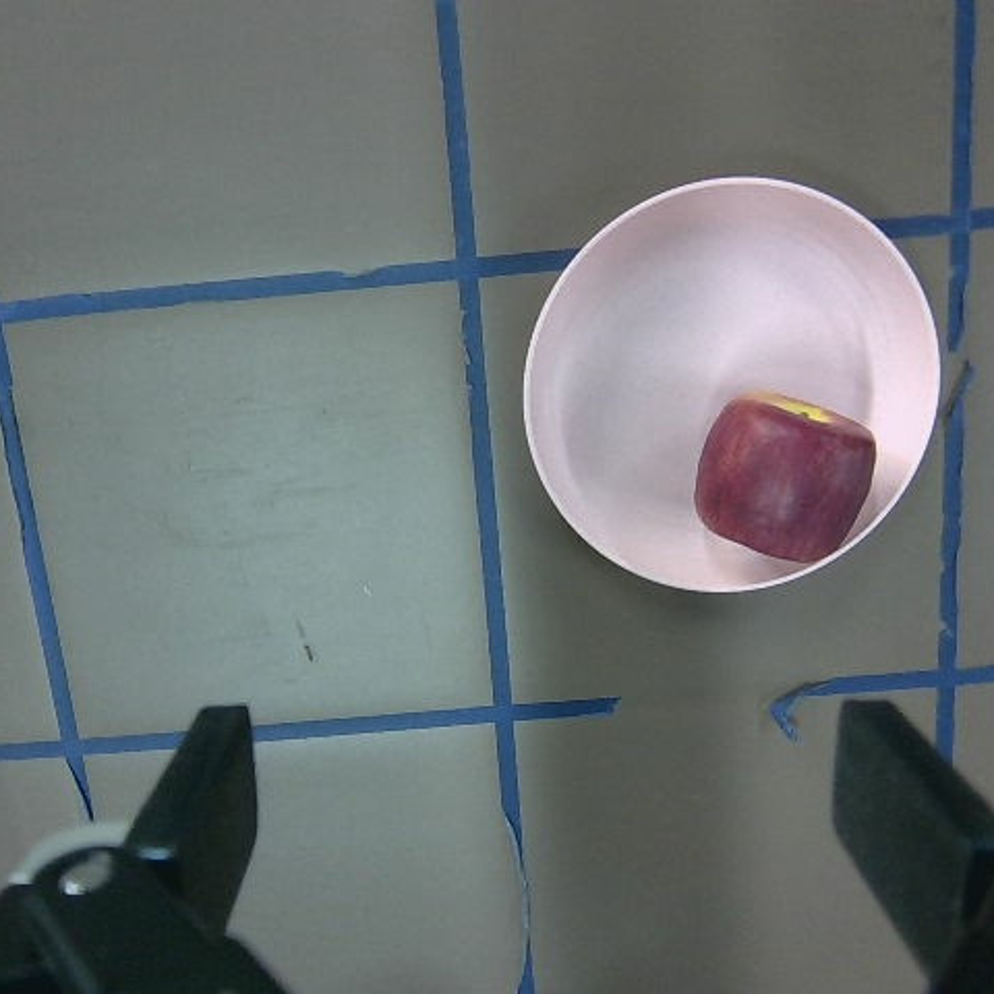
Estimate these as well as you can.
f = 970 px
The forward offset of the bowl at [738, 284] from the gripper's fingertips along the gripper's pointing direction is 13.1 in.
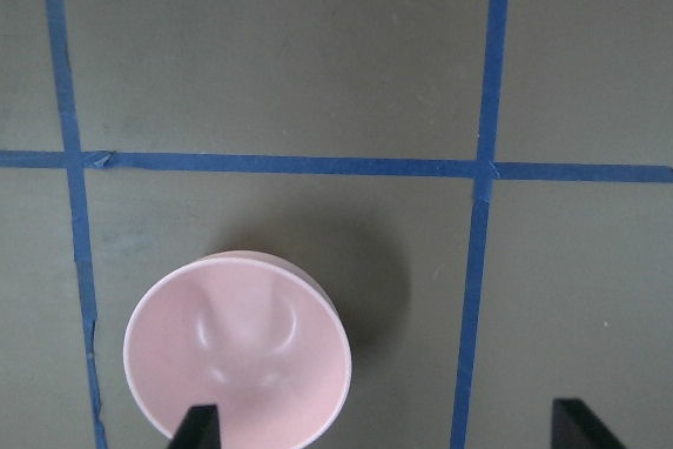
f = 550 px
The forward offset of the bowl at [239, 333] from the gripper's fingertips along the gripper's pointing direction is 6.8 in.
